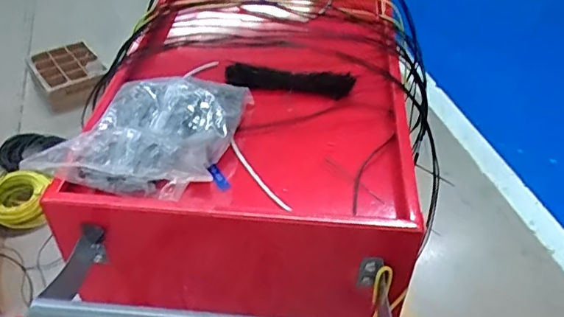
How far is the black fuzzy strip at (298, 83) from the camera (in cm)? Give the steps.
Edges: (224, 74), (353, 87)
True size ≈ 19.7 cm
Size in pixels = √((353 - 224)² + (87 - 74)²) = 130 px
Focal length ≈ 530 px
Distance = focal length × true size / size in pixels = 530 × 19.7 / 130 = 80.3 cm
